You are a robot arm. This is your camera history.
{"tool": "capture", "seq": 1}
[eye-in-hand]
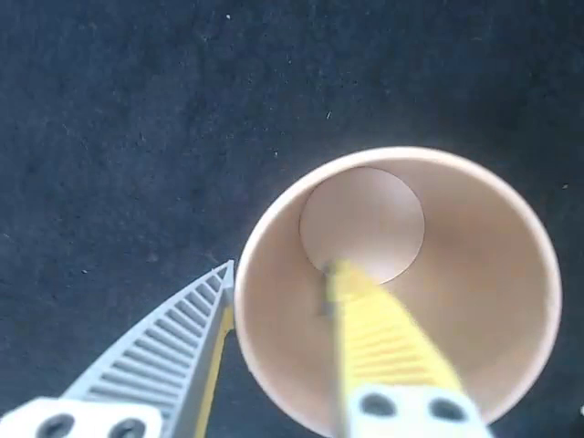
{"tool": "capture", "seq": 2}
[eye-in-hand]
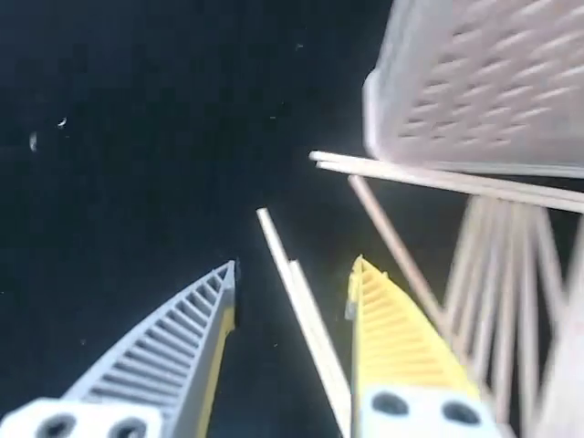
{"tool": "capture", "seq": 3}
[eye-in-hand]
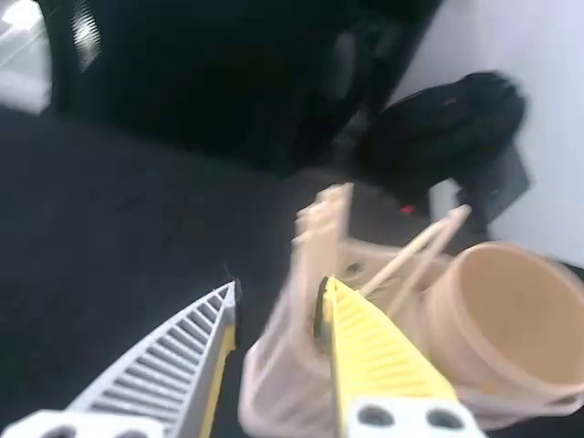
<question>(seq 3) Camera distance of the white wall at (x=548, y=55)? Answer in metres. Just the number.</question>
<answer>0.956</answer>
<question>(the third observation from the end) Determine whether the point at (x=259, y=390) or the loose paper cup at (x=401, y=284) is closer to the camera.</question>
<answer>loose paper cup at (x=401, y=284)</answer>
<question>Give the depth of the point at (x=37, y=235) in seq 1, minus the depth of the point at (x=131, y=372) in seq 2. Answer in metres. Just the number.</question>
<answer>0.117</answer>
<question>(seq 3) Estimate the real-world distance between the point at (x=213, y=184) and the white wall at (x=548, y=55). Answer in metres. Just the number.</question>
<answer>0.931</answer>
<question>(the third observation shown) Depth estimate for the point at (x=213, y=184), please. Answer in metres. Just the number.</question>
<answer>0.422</answer>
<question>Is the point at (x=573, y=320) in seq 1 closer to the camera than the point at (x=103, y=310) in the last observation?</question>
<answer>Yes</answer>
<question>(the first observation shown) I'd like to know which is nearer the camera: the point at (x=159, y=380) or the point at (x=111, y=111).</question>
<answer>point at (x=159, y=380)</answer>
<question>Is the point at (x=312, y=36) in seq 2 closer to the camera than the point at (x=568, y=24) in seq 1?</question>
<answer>No</answer>
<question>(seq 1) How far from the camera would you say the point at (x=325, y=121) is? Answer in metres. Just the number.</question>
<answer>0.173</answer>
